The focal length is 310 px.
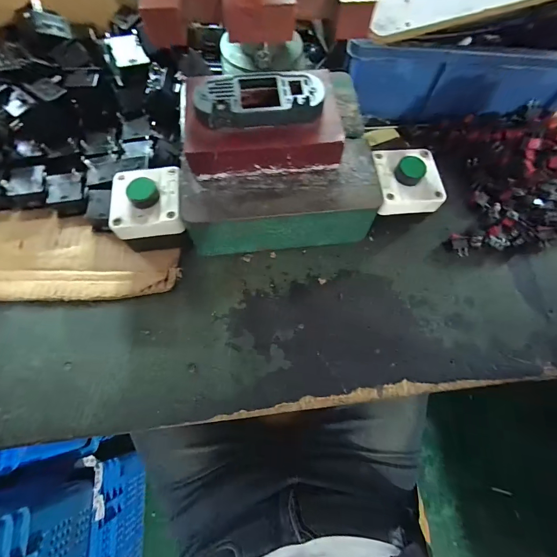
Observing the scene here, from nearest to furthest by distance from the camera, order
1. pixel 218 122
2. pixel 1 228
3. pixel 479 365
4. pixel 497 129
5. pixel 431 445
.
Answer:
1. pixel 218 122
2. pixel 479 365
3. pixel 1 228
4. pixel 497 129
5. pixel 431 445

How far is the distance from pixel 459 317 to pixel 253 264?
22.1cm

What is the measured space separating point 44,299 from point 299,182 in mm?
280

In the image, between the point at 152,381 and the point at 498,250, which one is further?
the point at 498,250

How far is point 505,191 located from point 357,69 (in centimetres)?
22.1

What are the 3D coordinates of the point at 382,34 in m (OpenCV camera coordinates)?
(0.093, -0.218, 0.280)

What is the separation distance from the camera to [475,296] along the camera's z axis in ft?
1.09

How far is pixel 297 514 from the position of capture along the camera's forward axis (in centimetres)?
36.2

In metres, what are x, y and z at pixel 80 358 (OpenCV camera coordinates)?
(-0.190, 0.077, 0.300)

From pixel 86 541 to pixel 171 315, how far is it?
0.58 meters

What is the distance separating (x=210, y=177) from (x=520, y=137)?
36.6 cm

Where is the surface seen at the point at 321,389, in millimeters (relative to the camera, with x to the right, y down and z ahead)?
(41, 106, 297)

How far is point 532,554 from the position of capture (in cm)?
82.1

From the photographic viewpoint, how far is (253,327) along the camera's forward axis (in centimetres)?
31.7

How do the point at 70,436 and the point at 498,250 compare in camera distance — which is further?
the point at 498,250

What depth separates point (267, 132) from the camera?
27.6 centimetres

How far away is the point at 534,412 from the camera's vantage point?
82.0cm

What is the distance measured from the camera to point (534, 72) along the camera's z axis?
0.35 meters

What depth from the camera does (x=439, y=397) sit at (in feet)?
3.42

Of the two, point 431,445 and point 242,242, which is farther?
point 431,445

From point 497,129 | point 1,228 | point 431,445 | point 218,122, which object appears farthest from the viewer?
point 431,445

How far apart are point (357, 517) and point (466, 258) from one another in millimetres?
332

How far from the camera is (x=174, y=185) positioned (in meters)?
0.31
